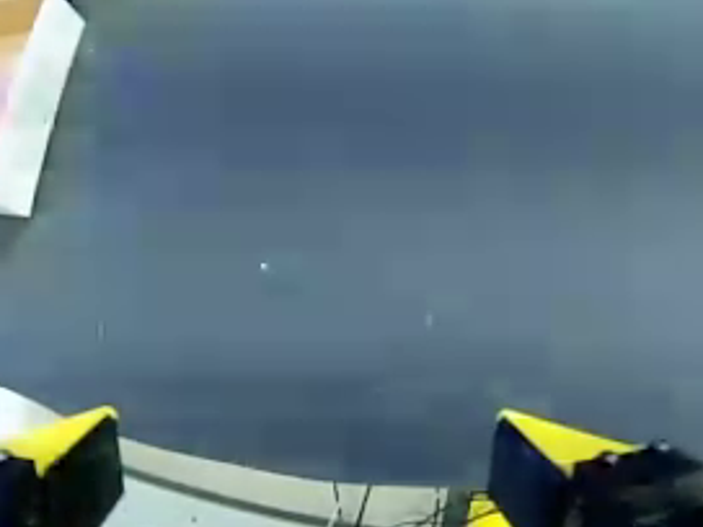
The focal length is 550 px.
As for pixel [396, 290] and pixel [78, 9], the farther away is pixel [78, 9].
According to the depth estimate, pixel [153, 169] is 0.289 m from the camera.
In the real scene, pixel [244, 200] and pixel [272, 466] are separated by 0.140 m, point to point.
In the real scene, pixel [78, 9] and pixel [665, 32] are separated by 0.387 m, point to point.
